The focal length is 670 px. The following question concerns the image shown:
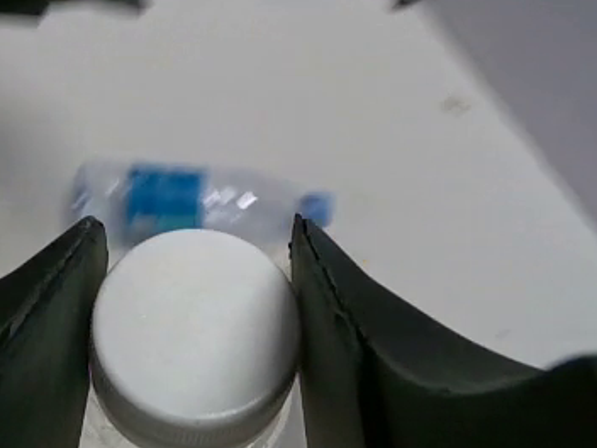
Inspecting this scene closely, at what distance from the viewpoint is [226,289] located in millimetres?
127

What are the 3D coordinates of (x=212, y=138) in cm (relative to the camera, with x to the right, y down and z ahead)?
(-8.7, -8.7, 66.3)

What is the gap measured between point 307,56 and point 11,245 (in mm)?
385

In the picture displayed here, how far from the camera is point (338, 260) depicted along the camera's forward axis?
4.66 inches

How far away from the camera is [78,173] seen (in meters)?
0.61

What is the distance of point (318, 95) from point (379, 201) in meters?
0.14

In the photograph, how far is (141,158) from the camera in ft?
2.07

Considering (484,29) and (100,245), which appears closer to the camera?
(100,245)

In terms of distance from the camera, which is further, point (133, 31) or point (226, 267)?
point (133, 31)

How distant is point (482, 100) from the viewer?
775 mm

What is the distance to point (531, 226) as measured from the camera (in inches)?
27.56

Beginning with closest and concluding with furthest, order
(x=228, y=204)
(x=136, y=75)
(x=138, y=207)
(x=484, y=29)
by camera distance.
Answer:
1. (x=138, y=207)
2. (x=228, y=204)
3. (x=136, y=75)
4. (x=484, y=29)

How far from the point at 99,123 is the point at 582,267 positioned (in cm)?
49.9

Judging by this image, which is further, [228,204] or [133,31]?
[133,31]

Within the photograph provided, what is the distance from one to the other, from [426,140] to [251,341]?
0.63 m

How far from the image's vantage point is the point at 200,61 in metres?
0.71

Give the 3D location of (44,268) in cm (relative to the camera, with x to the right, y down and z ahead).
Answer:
(-4.1, 0.7, 10.5)

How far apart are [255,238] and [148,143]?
0.494ft

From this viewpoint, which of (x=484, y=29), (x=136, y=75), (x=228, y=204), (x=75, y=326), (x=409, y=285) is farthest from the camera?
(x=484, y=29)

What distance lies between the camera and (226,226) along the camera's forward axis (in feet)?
1.91

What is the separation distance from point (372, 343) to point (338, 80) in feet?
2.24

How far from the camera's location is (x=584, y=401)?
0.04 m

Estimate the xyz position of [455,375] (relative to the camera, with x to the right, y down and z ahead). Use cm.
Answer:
(1.5, 1.5, 6.9)
